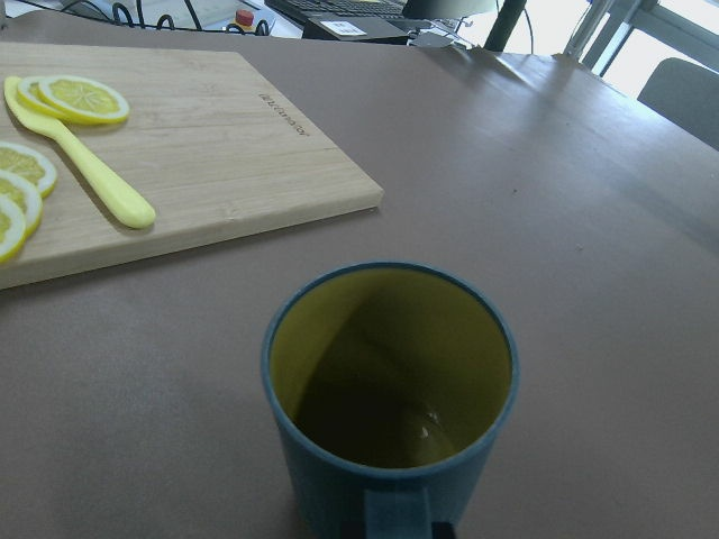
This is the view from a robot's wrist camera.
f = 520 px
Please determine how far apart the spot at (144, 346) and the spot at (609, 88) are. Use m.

roughly 1.191m

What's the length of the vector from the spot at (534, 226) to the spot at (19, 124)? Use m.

roughly 0.439m

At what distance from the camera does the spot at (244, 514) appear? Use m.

roughly 0.221m

